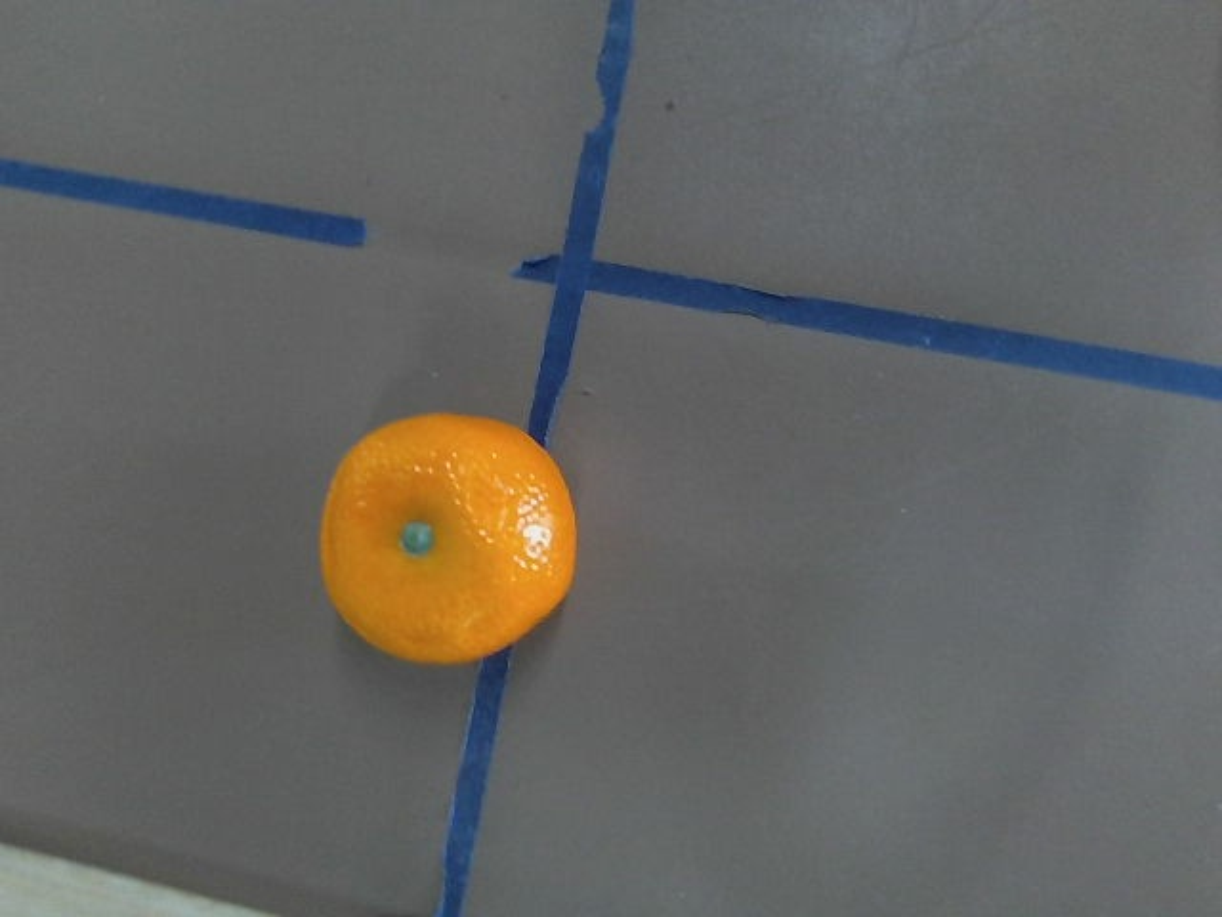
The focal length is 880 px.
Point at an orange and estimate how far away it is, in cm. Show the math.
Pixel: (447, 539)
Opposite edges: (321, 538), (575, 538)
Size in pixels = 575 − 321 = 254 px
Actual size ≈ 7.2 cm
Distance = focal length × actual size ÷ size in pixels = 880 × 7.2 ÷ 254 = 24.9 cm
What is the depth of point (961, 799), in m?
0.275
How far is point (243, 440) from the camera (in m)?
0.303
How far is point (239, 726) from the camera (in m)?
0.304
